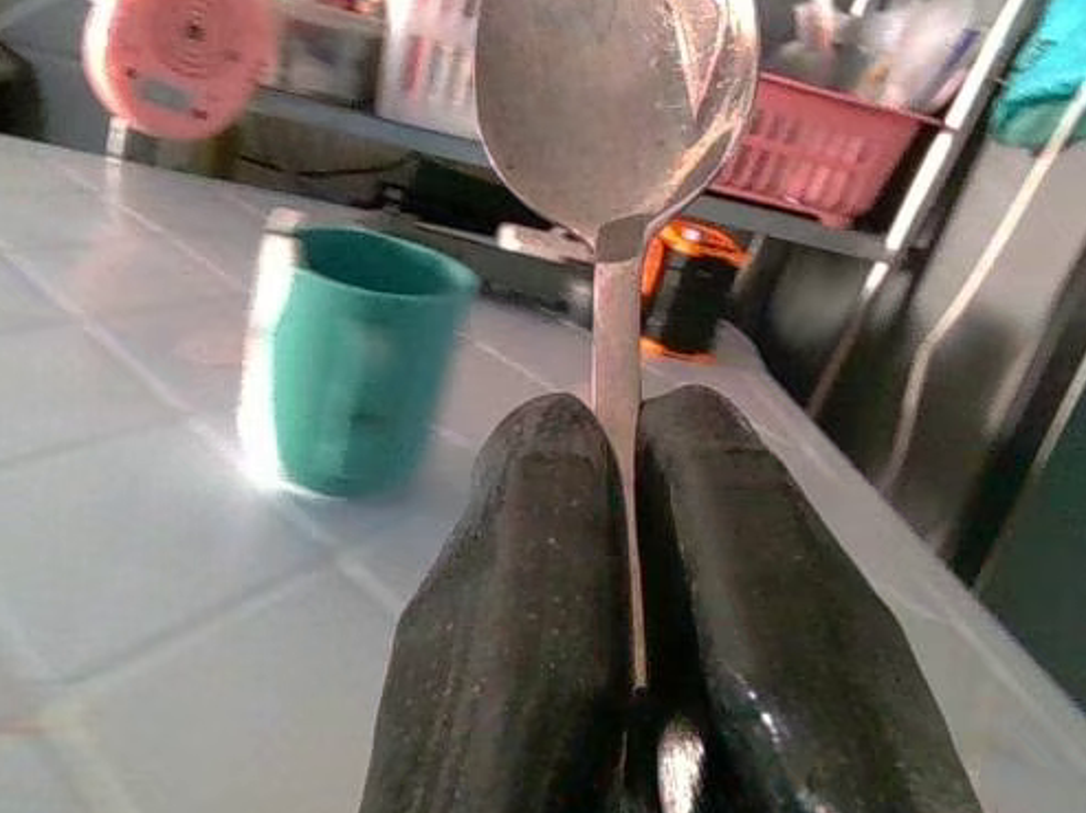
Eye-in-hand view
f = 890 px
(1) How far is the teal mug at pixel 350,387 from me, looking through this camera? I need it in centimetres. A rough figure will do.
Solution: 32 centimetres, roughly.
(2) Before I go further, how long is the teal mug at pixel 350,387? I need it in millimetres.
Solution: It comes to about 115 millimetres.
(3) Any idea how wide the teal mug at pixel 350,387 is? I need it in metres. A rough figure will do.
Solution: Close to 0.08 metres.
